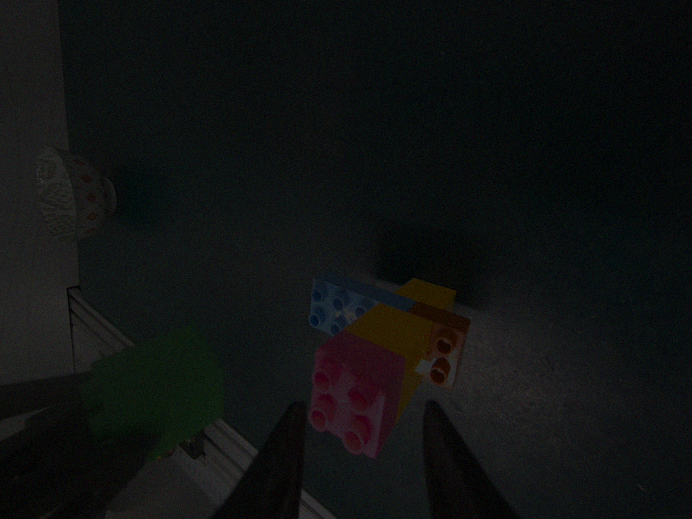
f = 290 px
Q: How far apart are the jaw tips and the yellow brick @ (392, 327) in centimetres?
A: 5.2 centimetres
